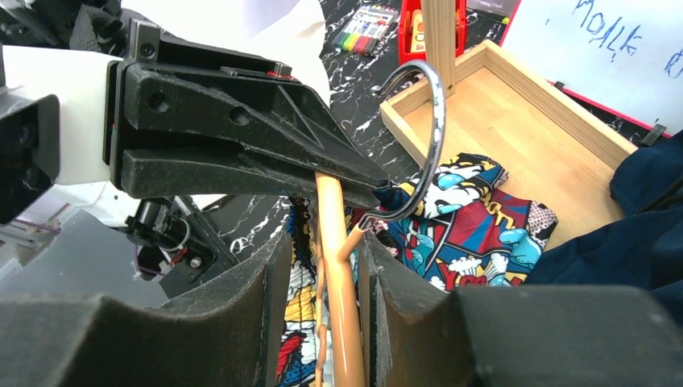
The depth of the navy garment seen at (629,254) is 367 mm.
Measured against the claw, the navy garment seen at (629,254) lies right.
